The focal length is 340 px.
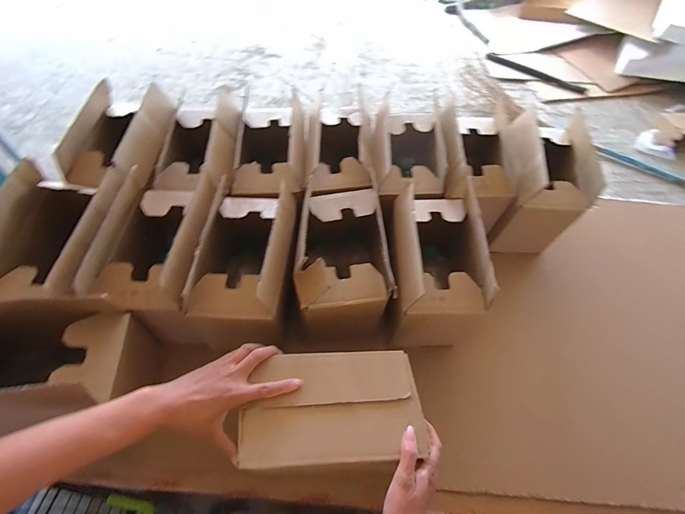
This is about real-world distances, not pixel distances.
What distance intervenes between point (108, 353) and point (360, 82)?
2.475 meters

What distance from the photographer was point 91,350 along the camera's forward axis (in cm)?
44.6

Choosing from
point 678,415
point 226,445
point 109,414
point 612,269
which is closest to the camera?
point 109,414

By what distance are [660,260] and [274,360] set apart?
0.945m

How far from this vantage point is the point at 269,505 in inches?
42.48

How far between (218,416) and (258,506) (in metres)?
0.874

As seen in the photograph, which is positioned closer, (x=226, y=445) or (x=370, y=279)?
(x=226, y=445)

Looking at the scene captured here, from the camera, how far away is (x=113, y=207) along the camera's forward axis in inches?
20.07

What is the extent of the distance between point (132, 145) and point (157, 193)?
8.7 cm

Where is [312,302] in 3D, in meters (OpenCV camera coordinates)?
(-0.044, 0.068, 0.503)

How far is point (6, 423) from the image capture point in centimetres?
36.4

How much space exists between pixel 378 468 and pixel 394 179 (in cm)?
49.4

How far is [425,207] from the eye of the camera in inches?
24.26

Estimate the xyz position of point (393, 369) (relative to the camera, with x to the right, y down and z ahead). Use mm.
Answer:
(69, 154, 464)

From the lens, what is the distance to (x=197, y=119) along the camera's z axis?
27.32 inches

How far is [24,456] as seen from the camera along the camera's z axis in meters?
0.326

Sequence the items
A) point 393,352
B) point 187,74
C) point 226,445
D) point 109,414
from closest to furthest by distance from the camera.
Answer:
point 109,414
point 226,445
point 393,352
point 187,74

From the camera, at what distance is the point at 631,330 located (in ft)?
2.766

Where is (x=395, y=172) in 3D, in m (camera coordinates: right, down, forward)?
(0.102, -0.164, 0.658)

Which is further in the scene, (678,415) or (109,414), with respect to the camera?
(678,415)

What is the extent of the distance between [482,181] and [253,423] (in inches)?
22.02

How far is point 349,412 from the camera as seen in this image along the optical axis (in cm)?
43.2

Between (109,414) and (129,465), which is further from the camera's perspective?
(129,465)
